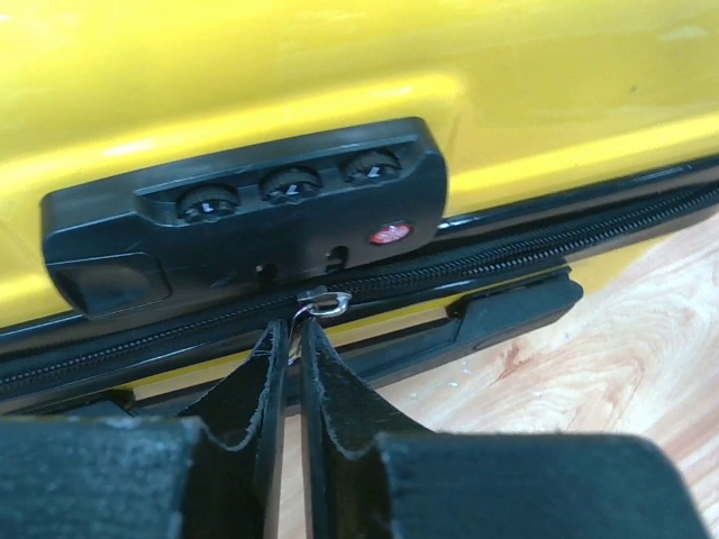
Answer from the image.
whats the distance to the lock from the gripper fingers
(Unit: millimetres) Answer: 66 mm
